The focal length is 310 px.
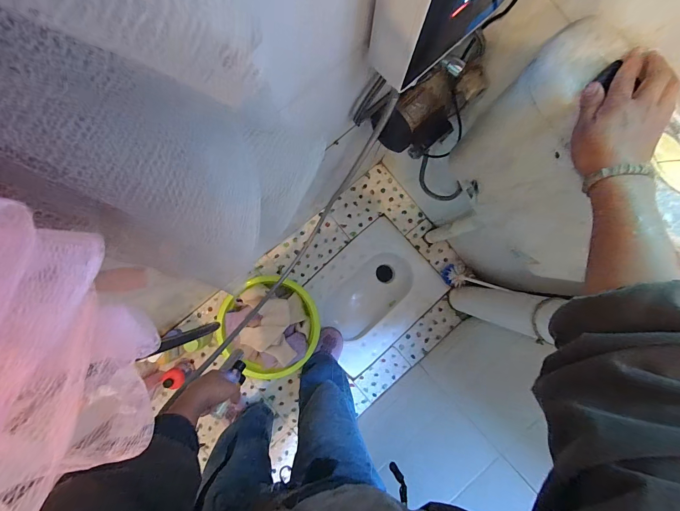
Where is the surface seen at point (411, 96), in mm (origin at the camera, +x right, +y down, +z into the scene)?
(140, -312, 612)

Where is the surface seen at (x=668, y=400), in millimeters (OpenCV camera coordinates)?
(215, 95, 205)

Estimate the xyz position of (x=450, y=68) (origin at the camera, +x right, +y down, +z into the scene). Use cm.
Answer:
(18.6, -31.5, 52.9)

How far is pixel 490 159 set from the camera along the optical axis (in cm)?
55.1

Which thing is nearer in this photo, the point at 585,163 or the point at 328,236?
the point at 585,163

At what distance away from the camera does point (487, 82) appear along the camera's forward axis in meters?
0.565

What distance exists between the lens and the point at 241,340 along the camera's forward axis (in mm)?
1074

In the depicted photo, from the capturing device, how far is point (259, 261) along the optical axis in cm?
121.3

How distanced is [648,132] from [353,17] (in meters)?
0.331

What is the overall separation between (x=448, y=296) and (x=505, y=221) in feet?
2.345

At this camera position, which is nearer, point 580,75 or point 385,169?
point 580,75

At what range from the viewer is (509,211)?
1.929 feet

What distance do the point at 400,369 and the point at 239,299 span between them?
0.689 meters

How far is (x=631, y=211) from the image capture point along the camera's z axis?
0.943 ft

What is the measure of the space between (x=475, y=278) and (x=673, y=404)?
103.0 centimetres

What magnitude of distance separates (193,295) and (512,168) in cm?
110.2

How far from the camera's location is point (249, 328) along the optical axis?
108.5 centimetres

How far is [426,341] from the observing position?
126.4cm

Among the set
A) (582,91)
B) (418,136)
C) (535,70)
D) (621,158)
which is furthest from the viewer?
(418,136)

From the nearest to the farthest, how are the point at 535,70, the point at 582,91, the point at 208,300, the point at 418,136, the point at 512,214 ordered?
the point at 582,91, the point at 535,70, the point at 512,214, the point at 418,136, the point at 208,300

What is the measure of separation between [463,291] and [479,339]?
19.7 centimetres

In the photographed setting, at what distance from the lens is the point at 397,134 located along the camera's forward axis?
638 mm

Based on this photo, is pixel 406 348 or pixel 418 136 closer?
pixel 418 136
